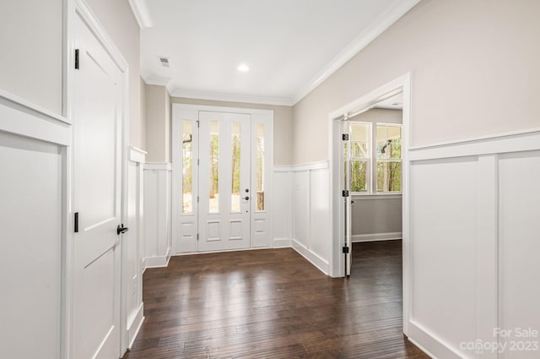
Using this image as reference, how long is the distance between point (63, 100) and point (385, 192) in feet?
17.7

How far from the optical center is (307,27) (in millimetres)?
2445

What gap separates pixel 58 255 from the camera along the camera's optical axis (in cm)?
105

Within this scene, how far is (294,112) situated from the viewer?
4668 mm

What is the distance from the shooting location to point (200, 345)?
194 centimetres

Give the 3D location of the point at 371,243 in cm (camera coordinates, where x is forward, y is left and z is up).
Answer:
(501, -201, -127)

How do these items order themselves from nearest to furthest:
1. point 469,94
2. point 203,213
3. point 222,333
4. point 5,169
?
1. point 5,169
2. point 469,94
3. point 222,333
4. point 203,213

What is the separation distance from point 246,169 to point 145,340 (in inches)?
117

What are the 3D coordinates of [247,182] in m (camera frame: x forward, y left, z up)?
(4.54, 0.40, -0.06)

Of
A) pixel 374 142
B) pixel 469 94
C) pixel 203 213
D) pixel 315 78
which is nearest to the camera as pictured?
pixel 469 94

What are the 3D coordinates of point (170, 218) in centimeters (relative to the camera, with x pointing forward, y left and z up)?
(411, 162, -63)

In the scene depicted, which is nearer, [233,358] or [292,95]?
[233,358]

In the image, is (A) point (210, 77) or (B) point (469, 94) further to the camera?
(A) point (210, 77)

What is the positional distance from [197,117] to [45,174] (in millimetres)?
3510

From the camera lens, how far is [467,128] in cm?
160

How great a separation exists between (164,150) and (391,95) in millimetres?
3050

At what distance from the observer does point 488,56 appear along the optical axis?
1478mm

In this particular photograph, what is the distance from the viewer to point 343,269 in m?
3.32

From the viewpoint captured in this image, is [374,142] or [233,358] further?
[374,142]

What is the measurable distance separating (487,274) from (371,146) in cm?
402

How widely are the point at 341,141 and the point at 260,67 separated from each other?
1.44m

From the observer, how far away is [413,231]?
6.56 feet

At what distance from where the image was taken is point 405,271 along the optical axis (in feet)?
6.81
